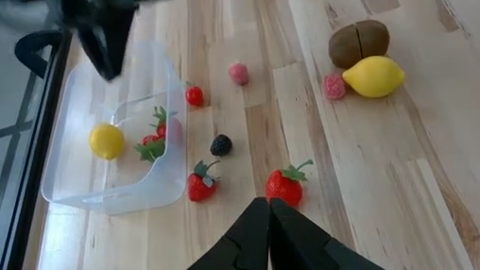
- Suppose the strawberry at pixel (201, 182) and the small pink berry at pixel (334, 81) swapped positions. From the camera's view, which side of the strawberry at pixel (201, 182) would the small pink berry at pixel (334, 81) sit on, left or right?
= left
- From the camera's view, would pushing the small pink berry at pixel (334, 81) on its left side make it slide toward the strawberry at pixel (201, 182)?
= no
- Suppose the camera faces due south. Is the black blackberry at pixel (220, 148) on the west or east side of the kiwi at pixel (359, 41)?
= east
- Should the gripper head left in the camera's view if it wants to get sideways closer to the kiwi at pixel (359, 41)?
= no
